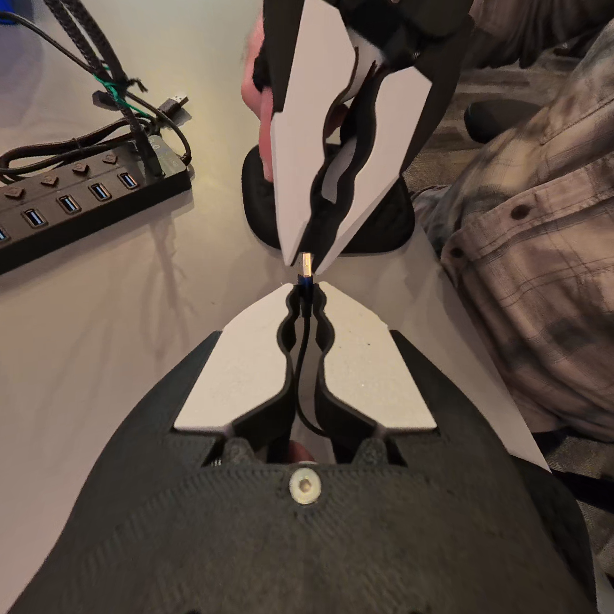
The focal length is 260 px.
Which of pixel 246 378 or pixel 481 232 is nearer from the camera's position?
pixel 246 378

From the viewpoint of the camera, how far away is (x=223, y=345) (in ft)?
0.285

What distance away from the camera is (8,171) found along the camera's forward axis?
184mm

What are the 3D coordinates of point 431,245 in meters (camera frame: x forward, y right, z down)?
(0.300, 0.145, -0.071)

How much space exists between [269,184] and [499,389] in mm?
306

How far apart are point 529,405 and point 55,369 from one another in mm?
460

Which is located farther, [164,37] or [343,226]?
[164,37]

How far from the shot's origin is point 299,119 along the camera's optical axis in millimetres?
106

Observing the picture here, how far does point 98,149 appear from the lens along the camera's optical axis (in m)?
0.216

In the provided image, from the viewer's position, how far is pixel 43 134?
21.9cm

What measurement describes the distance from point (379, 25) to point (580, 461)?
5.812 ft

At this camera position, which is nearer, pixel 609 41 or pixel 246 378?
pixel 246 378

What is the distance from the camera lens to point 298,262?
24.5cm

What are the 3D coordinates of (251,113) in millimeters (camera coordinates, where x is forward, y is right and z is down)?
(287, -61, -215)

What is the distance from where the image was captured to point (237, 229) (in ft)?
0.787

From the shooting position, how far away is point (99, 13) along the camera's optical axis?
0.898ft

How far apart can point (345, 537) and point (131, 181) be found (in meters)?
0.258

